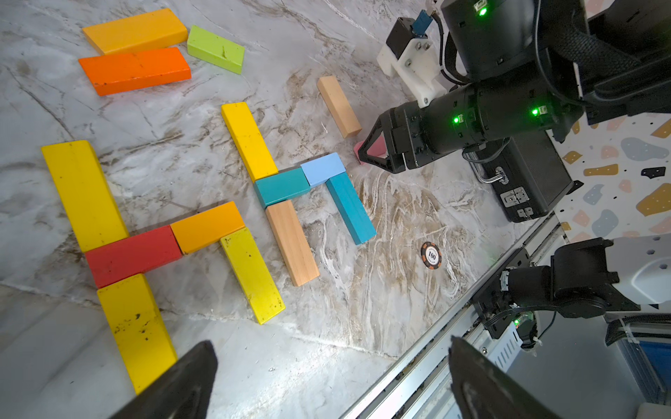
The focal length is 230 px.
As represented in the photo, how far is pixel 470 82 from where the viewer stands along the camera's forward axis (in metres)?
0.222

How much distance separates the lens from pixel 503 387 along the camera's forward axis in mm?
67

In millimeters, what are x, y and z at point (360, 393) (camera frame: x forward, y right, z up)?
(265, 32, -184)

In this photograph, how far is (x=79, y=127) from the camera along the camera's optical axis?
0.219 metres

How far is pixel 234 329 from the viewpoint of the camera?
0.752ft

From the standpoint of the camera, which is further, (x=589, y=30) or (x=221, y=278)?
(x=221, y=278)

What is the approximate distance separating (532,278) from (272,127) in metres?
0.443

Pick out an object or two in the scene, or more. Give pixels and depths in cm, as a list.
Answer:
- yellow-and-red letter (132, 254): 19.8 cm
- green block (215, 48): 28.5 cm
- orange block (134, 71): 24.0 cm
- teal letter (280, 187): 27.3 cm

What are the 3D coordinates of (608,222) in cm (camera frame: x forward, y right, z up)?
(52.1, 61.3, -0.7)

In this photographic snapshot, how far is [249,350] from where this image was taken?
0.230m

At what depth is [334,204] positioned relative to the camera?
316mm

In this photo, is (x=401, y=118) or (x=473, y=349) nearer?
(x=473, y=349)

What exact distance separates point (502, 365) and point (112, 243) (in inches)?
20.43

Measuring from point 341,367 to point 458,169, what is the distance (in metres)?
0.395

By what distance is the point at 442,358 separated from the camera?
324 mm

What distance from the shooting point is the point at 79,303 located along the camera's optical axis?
188 mm

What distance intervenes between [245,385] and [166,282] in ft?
0.383

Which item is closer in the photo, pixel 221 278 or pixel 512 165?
pixel 221 278
